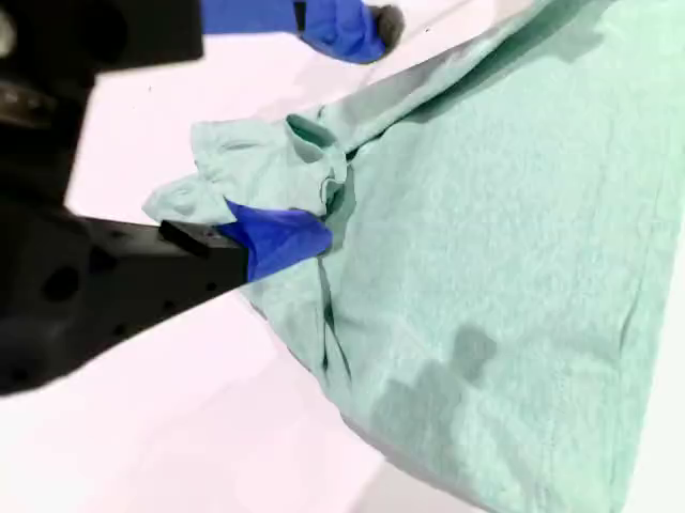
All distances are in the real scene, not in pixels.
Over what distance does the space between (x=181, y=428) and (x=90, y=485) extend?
63 millimetres

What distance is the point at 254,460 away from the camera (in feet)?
0.62

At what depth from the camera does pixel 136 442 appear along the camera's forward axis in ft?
0.75

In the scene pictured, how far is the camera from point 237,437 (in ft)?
0.65

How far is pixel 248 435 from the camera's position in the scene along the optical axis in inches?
7.71

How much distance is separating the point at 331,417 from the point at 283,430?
0.078ft

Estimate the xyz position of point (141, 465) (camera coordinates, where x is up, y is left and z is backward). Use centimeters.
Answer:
(-11.3, 10.5, -22.1)

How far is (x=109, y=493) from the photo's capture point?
223 millimetres

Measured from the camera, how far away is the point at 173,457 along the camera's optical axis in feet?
0.70

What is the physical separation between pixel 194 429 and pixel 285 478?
60 millimetres

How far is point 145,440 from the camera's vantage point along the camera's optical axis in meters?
0.23

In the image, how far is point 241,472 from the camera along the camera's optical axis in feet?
0.62

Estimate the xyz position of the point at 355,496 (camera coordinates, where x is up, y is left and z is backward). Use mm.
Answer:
(-93, 4, -159)

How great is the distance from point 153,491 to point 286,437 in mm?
76
